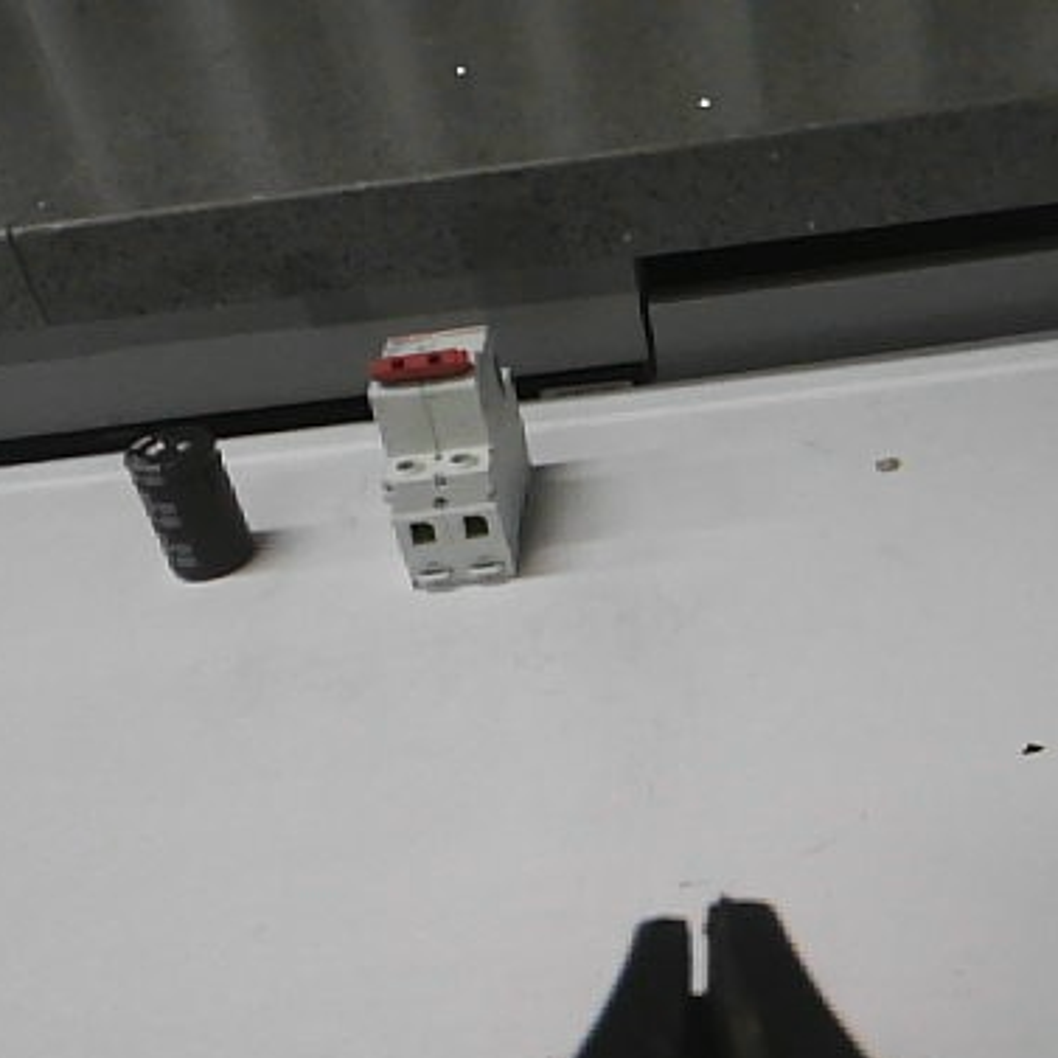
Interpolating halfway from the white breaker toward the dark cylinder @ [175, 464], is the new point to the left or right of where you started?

left

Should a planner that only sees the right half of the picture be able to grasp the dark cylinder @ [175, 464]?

no

